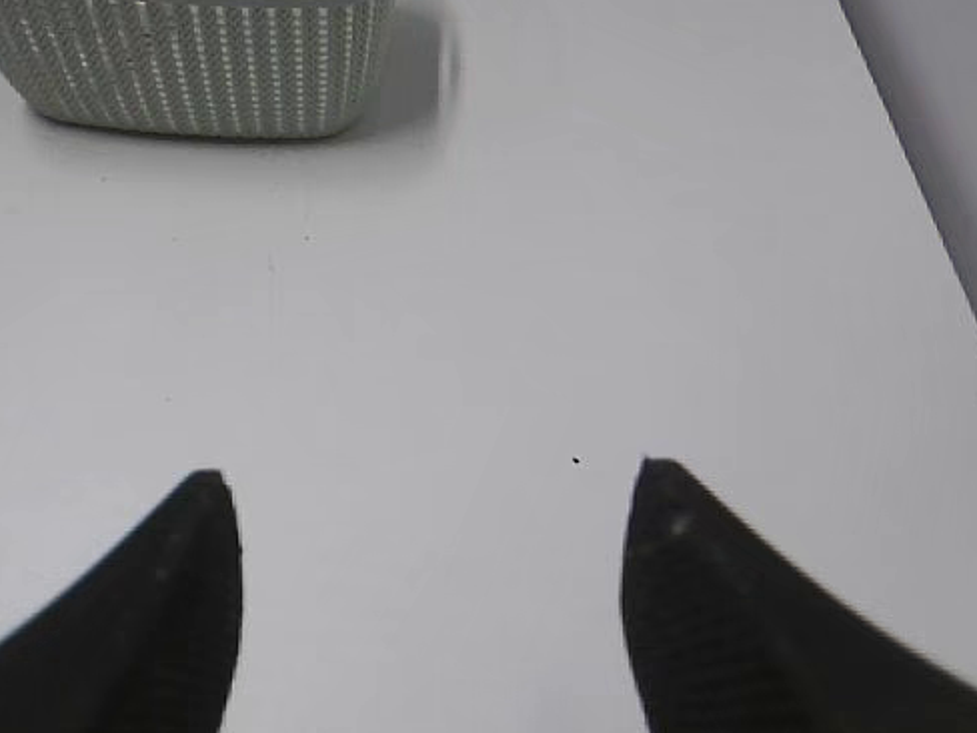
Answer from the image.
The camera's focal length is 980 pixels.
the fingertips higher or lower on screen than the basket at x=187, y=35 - Lower.
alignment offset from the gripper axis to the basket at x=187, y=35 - Left: 10.2 centimeters / up: 1.5 centimeters.
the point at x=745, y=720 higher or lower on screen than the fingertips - Lower.
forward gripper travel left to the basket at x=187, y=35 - 34.7 centimeters.
